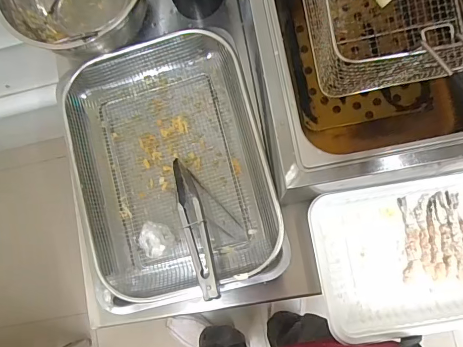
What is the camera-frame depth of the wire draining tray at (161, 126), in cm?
58.7
